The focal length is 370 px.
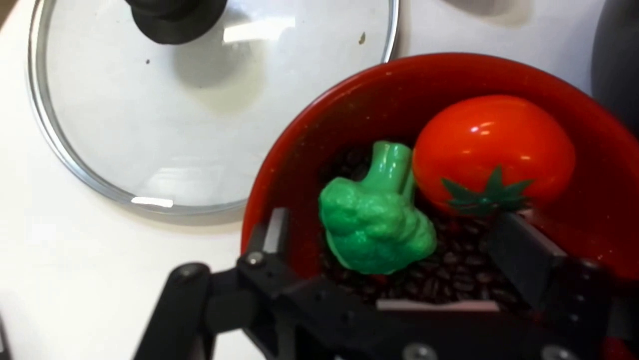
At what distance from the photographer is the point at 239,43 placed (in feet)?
0.752

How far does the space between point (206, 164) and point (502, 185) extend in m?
0.164

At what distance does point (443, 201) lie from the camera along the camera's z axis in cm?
14.8

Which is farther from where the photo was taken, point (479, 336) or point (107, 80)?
point (107, 80)

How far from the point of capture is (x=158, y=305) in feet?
0.308

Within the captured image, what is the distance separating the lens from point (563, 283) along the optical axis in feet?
0.328

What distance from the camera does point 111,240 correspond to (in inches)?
9.18

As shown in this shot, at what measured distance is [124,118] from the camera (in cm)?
23.9

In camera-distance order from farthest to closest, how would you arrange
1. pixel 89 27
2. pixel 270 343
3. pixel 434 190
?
pixel 89 27, pixel 434 190, pixel 270 343

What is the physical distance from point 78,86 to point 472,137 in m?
0.253

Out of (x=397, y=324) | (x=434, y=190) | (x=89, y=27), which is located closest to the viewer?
(x=397, y=324)

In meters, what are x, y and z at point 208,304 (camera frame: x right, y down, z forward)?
(-0.029, 0.033, 0.098)

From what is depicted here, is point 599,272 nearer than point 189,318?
No

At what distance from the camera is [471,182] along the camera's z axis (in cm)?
13.4

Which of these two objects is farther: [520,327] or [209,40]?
[209,40]

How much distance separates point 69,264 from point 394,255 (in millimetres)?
211

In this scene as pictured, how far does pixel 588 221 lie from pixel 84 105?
291 millimetres

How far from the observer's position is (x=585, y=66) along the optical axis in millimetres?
191

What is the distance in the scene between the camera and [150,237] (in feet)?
0.749

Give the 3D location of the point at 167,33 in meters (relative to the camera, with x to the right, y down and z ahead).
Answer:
(-0.080, -0.078, 0.194)

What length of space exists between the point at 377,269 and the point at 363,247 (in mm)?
16

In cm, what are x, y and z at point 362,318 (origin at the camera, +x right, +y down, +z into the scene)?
(1.0, 3.2, 8.4)

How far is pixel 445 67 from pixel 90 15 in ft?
0.814
